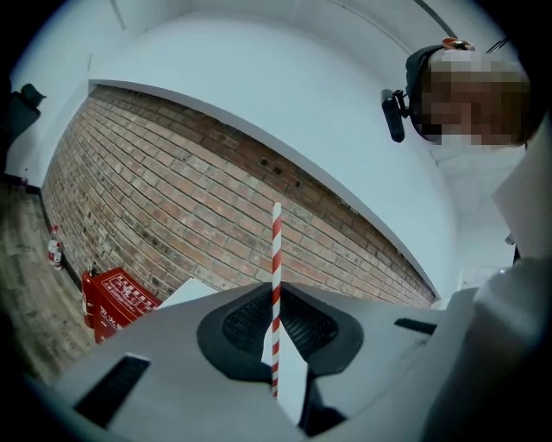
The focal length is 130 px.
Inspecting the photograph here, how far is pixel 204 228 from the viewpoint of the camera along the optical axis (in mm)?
544

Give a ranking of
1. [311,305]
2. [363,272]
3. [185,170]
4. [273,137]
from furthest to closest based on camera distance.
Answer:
[363,272] → [185,170] → [273,137] → [311,305]

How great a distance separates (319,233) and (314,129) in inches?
20.34

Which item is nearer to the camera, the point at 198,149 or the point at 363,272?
the point at 198,149

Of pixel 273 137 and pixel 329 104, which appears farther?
pixel 329 104

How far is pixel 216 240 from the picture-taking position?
553 mm

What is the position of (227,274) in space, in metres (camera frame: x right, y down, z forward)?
(-0.229, 0.254, 0.555)

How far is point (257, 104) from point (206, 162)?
1.189 feet

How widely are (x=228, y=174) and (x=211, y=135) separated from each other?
24.9cm

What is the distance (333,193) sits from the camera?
70.2 centimetres

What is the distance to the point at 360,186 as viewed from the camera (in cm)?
57.4

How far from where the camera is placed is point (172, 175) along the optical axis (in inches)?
20.35

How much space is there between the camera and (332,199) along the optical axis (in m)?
0.70

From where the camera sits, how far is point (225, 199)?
57.0 centimetres

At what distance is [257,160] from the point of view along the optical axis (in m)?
0.61

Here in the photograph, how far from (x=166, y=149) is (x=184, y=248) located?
516 millimetres

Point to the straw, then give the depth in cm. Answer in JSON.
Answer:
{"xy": [277, 251], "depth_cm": 10.4}

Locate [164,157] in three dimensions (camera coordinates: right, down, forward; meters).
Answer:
(-0.574, -0.318, 0.506)
